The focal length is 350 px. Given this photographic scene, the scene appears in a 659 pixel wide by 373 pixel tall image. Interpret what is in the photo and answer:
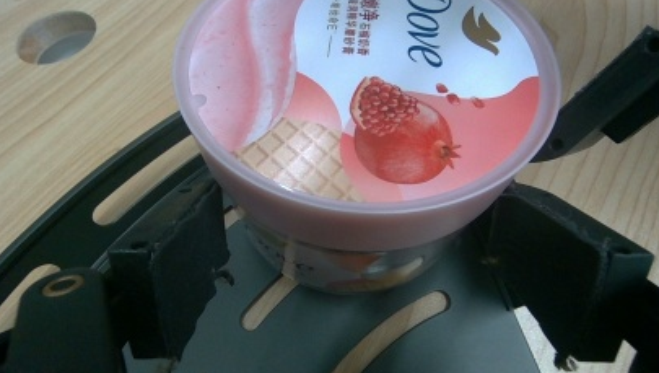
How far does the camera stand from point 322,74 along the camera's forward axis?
77mm

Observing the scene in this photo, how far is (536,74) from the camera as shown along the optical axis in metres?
0.078

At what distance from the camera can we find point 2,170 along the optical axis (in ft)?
0.584

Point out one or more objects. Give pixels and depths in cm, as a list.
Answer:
- flat dark grey slotted plate (322,336): 13.5 cm
- tub (363,116): 7.2 cm

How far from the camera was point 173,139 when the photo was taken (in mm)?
145

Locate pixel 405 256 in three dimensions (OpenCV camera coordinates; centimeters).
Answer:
(1.8, 1.6, 8.2)

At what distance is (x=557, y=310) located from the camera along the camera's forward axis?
0.071 m

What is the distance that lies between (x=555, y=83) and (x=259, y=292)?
121 millimetres

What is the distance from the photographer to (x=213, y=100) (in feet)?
0.244

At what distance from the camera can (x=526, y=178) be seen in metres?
0.167

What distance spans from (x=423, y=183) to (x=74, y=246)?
0.137 m

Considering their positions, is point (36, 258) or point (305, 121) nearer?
point (305, 121)

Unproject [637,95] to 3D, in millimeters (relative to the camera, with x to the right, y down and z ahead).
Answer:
(70, -21, 81)

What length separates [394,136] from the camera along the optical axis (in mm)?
70

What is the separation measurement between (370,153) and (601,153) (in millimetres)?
163

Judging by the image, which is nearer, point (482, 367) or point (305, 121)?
point (305, 121)

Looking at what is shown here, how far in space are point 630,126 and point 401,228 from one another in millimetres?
72

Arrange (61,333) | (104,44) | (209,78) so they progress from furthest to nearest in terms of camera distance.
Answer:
(104,44) → (209,78) → (61,333)
